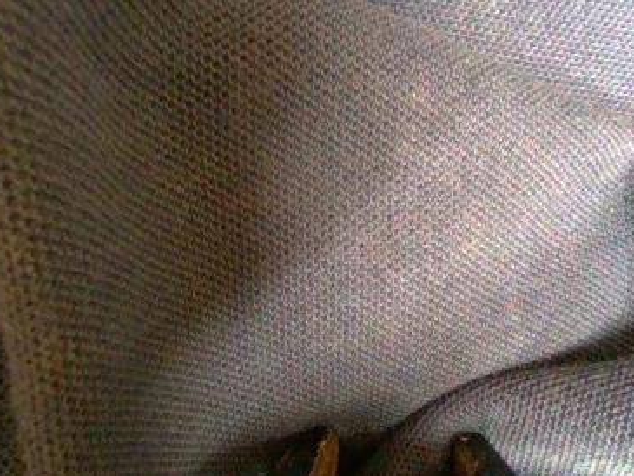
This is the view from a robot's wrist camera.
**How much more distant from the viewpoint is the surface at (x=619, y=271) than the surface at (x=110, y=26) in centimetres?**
around 3 centimeters

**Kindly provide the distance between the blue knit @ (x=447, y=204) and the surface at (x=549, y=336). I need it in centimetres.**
around 3 centimeters

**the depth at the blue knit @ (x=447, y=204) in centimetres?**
around 8 centimeters

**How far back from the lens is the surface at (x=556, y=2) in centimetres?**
around 8 centimeters

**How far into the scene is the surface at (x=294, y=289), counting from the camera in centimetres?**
around 8 centimeters

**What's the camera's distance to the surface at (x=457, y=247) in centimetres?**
around 8 centimeters

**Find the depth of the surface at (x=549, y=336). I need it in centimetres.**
around 9 centimeters

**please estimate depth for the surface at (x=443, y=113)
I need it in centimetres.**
around 8 centimeters

